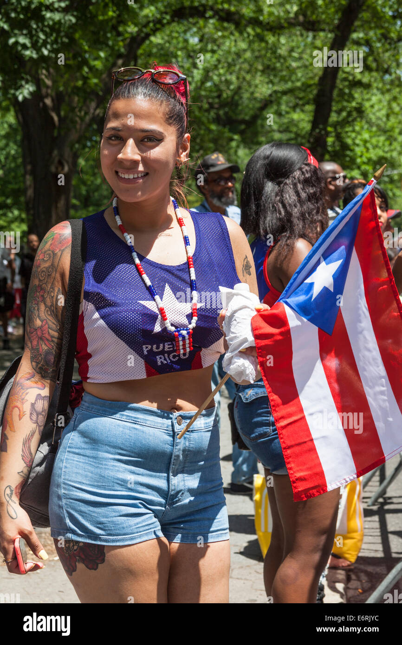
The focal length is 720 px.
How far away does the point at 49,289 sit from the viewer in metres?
2.01

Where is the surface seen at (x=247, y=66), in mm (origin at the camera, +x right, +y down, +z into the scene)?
(1438, -7889, 22078)

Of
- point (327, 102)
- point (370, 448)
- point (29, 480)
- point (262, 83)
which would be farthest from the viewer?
point (262, 83)

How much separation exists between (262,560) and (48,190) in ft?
33.0

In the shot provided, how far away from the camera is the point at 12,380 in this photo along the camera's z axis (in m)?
2.16

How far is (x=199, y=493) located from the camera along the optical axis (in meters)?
2.06

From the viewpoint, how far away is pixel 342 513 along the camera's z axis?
4.02 m

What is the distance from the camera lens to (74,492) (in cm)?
194

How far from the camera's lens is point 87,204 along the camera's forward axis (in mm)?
31938

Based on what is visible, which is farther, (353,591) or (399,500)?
(399,500)

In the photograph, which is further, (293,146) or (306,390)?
(293,146)

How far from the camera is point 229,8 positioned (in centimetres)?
1519

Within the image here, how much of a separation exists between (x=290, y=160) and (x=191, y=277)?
3.38 ft

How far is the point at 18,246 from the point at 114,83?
1980 cm

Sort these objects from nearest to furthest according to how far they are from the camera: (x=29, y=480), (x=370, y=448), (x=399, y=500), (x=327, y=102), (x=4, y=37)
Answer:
(x=29, y=480)
(x=370, y=448)
(x=399, y=500)
(x=4, y=37)
(x=327, y=102)

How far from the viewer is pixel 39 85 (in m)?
11.2

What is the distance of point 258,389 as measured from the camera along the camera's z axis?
2.78m

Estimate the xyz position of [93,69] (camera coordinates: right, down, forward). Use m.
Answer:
(-1.59, -3.75, 10.60)

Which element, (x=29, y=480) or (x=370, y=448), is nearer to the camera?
(x=29, y=480)

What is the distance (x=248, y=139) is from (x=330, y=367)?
23678 mm

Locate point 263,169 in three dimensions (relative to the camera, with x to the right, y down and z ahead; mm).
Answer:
(260, -638, 2980)

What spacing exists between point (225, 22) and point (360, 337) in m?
15.1

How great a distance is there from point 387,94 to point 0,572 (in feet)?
59.9
